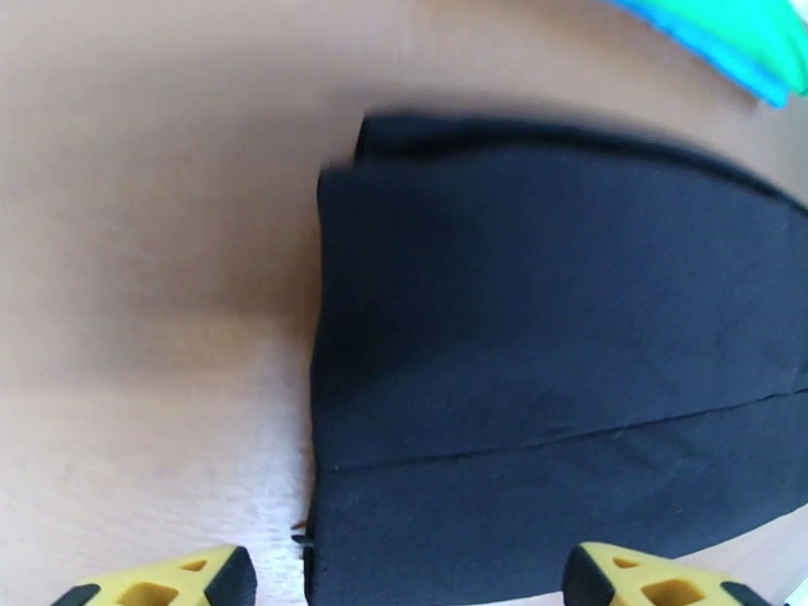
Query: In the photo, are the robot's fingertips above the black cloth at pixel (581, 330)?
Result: No.
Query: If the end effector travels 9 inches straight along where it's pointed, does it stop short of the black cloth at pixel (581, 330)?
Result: No.
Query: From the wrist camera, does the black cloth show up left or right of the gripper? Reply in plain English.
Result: It's right for the black cloth.
